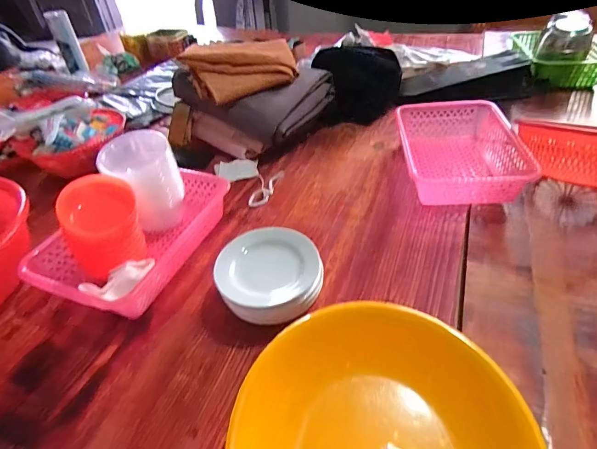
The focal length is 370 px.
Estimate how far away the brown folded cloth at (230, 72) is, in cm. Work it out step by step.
Edges: (190, 76), (297, 64)
Real size ≈ 24.8 cm
Apparent size = √((297 − 190)² + (76 − 64)²) = 108 px
Distance from the camera = focal length × real size / apparent size = 370 × 24.8 / 108 = 85.0 cm
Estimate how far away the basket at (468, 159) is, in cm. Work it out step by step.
Edges: (404, 158), (535, 158)
Real size ≈ 26.8 cm
Apparent size = 535 − 404 = 131 px
Distance from the camera = focal length × real size / apparent size = 370 × 26.8 / 131 = 75.7 cm
